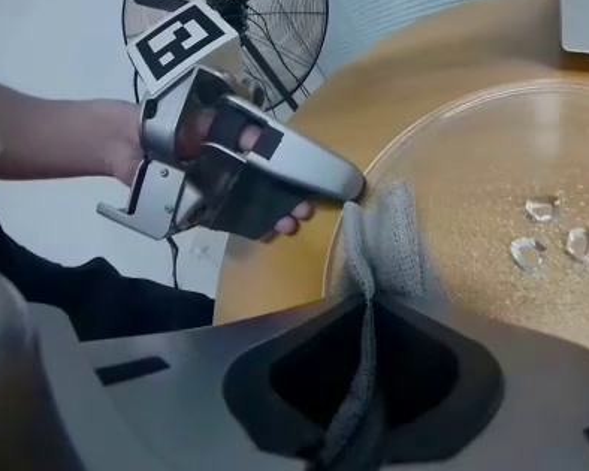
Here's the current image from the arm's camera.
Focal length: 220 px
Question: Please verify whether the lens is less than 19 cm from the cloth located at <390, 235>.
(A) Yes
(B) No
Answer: (A) Yes

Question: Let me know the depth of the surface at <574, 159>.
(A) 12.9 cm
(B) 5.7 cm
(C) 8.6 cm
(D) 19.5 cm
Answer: (B) 5.7 cm

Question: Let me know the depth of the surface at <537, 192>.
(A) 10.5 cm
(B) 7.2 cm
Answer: (B) 7.2 cm

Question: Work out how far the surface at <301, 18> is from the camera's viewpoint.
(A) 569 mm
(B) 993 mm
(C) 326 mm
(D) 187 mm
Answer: (A) 569 mm

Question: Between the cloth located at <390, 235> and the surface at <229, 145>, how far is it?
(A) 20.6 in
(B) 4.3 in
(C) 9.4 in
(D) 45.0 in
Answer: (B) 4.3 in

